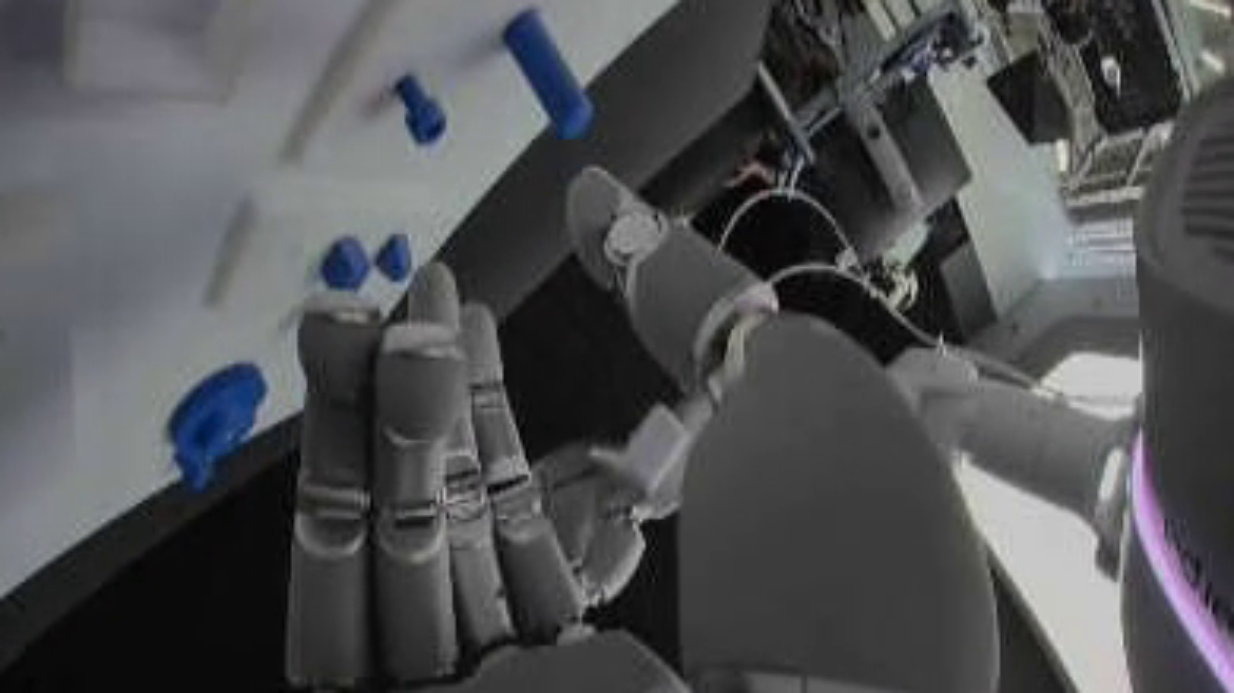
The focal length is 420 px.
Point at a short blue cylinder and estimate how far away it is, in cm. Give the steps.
Pixel: (526, 36)
Edge pixels: (516, 16), (584, 134)
Size in the image = sqrt((584 - 516)**2 + (134 - 16)**2) = 136 px
Actual size ~ 4.7 cm
Distance = focal length * actual size / size in the image = 420 * 4.7 / 136 = 14.5 cm
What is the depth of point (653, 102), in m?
0.347
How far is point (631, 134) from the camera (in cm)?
38.4
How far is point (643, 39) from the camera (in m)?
0.230
